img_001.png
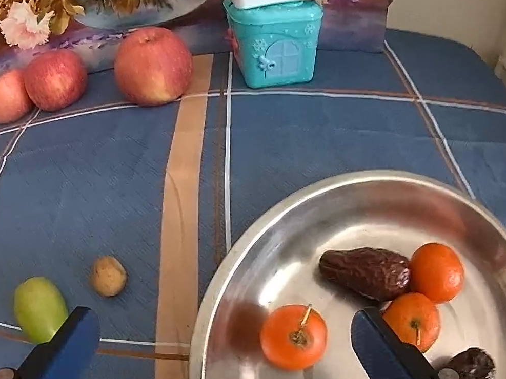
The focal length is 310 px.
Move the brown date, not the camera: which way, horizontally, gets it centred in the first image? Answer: Left
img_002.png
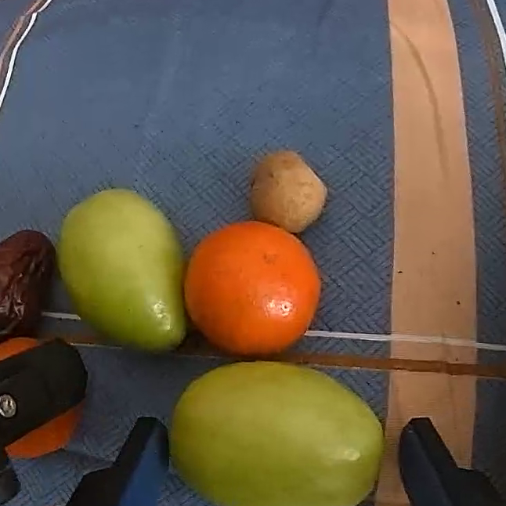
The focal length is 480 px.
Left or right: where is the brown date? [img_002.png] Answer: Left
